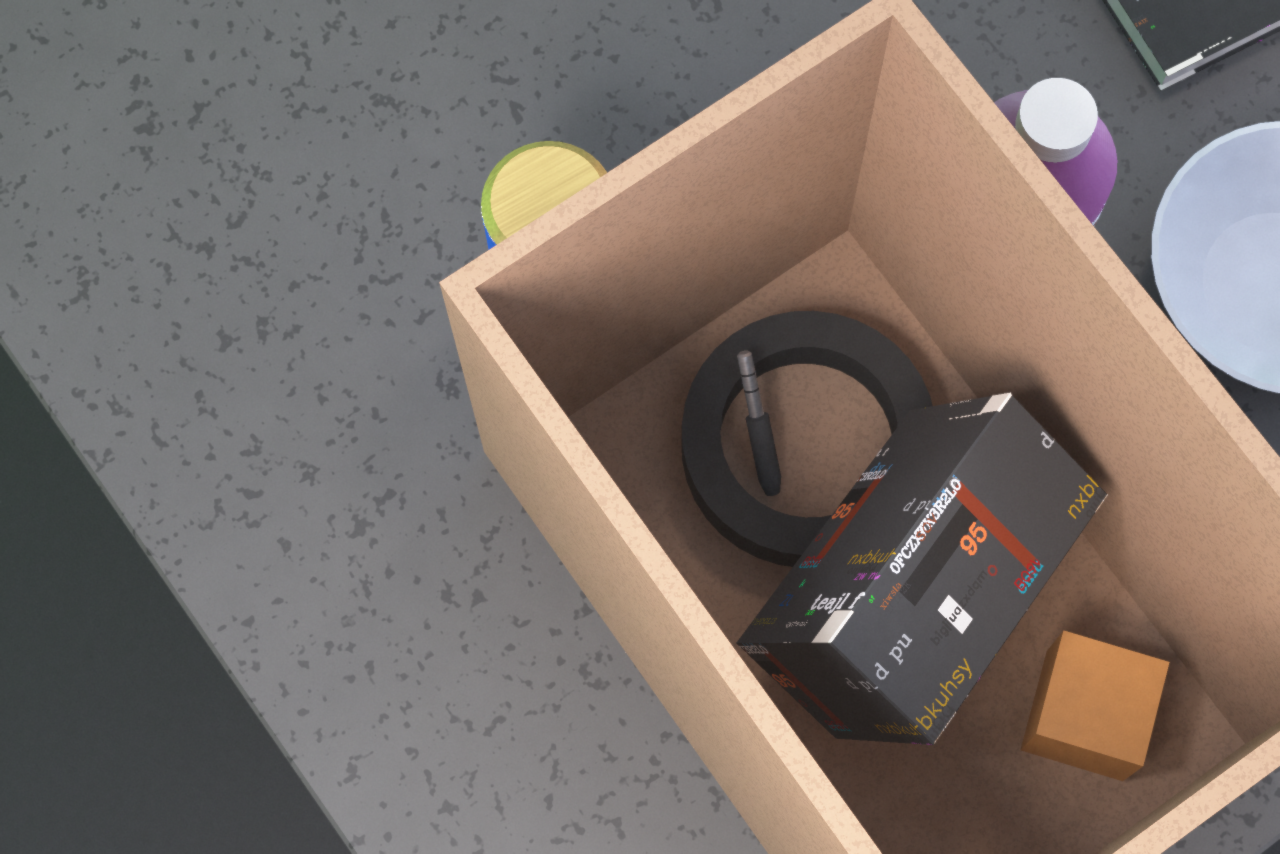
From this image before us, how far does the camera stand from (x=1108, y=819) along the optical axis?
99.6cm

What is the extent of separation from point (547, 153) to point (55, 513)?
88.8 cm

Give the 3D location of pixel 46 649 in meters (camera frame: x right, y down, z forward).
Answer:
(-0.422, 0.158, 1.694)

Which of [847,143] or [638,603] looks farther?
[847,143]

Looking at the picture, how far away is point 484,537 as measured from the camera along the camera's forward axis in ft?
3.396

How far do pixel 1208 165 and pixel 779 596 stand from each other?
28.5 cm

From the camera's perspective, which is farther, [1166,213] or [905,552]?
[1166,213]

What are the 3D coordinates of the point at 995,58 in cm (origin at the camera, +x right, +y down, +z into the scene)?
(16.4, -17.0, 109.6)

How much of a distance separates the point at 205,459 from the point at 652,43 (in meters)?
0.279

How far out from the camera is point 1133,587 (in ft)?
3.320

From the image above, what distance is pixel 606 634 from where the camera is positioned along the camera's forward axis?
1023 mm

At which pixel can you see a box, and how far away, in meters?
(924, 571), 0.899 meters

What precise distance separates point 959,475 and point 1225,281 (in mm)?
222

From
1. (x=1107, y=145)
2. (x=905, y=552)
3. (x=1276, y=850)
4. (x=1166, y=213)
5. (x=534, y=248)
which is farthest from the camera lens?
(x=1276, y=850)

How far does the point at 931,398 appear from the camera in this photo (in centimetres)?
104.8

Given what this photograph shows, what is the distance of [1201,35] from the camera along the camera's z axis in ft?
3.545

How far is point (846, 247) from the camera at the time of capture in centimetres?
106.8

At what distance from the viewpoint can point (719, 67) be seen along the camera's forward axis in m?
1.096
